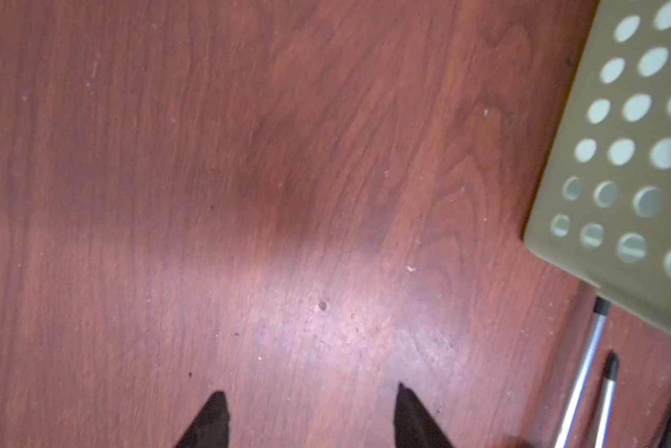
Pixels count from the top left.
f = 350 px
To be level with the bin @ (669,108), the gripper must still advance 50 mm.
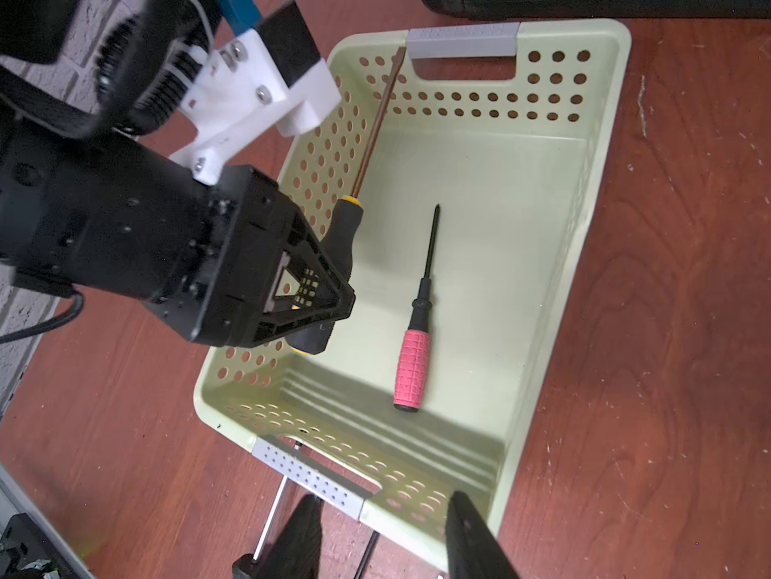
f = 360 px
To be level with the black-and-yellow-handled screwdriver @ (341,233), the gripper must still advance 143 mm.
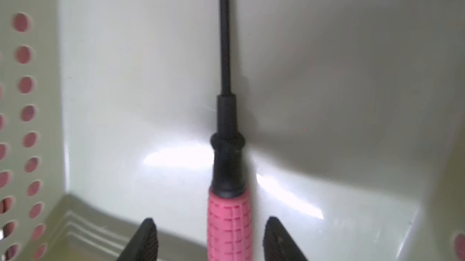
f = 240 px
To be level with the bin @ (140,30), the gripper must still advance 57 mm.
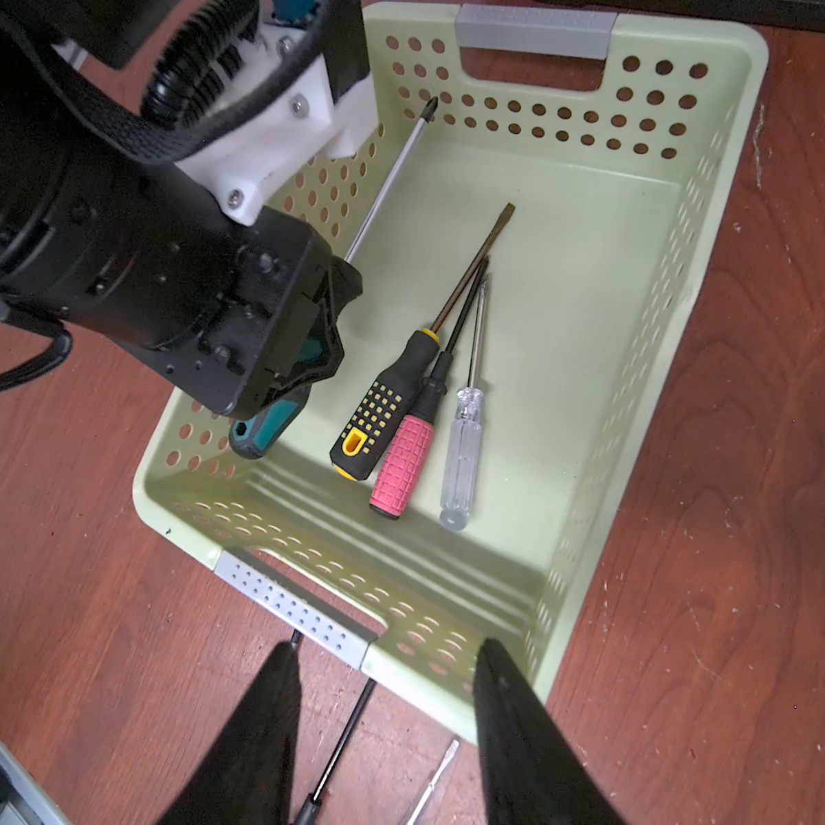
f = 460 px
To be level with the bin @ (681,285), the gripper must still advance 122 mm.
